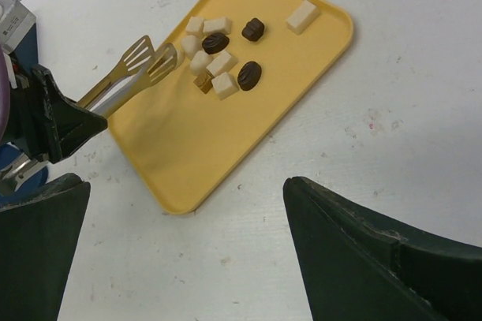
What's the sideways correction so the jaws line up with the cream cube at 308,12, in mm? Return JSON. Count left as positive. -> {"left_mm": -138}
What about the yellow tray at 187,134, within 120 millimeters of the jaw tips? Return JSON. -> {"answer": false}
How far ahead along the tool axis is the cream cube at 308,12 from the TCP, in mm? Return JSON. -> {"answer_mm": 279}
